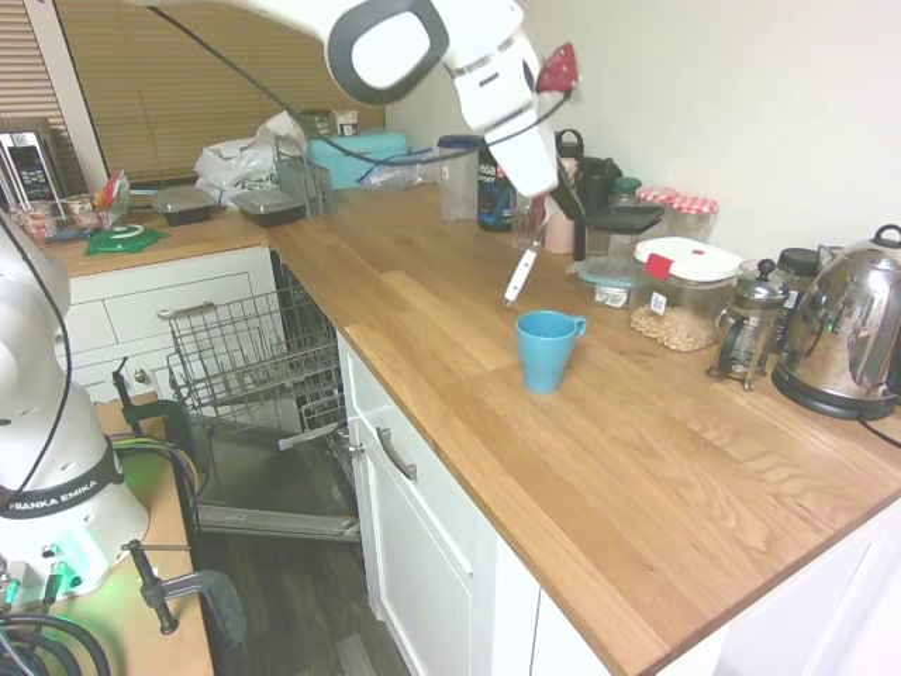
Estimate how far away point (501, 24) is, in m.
0.497
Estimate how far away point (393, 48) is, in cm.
48.2
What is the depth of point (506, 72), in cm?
47.6
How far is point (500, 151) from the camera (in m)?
0.511
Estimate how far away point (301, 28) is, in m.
0.581
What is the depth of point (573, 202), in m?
0.639
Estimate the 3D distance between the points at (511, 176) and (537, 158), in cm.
2.9
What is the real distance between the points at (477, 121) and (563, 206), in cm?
18.0
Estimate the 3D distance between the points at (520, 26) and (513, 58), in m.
0.053
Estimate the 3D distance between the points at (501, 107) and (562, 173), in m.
0.141
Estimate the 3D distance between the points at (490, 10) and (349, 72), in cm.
13.6
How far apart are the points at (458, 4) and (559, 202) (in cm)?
23.8
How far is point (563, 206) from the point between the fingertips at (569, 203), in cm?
1.1
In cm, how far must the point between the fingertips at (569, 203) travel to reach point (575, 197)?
1.7
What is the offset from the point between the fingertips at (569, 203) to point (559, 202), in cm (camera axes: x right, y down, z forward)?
-1.4, 0.1, -1.1
